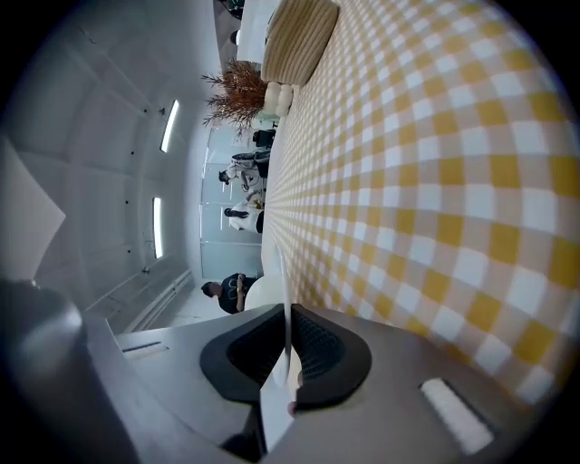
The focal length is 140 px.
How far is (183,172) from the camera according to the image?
2.951 metres

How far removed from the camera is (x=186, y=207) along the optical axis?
3.126 m

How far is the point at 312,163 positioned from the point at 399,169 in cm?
13.3

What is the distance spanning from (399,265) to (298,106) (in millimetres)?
359

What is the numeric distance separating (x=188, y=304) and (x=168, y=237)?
1.926 meters

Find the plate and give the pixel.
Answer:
[271, 298]

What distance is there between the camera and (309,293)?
161 mm

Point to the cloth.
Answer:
[436,180]

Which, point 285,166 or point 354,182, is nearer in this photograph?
point 354,182

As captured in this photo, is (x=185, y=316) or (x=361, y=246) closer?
(x=361, y=246)

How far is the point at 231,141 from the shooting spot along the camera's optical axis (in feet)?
10.250

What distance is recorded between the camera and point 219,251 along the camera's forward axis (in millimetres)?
3513

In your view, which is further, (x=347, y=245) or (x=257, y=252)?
(x=257, y=252)

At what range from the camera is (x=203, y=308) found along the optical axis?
2.601 m

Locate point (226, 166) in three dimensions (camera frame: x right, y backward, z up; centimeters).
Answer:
(-169.8, -319.8, 178.6)

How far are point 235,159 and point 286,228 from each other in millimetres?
2470

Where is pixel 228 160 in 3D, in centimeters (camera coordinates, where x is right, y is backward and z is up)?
(-163.2, -318.9, 193.7)

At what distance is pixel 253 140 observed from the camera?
3.136 meters

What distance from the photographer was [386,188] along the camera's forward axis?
0.063 m
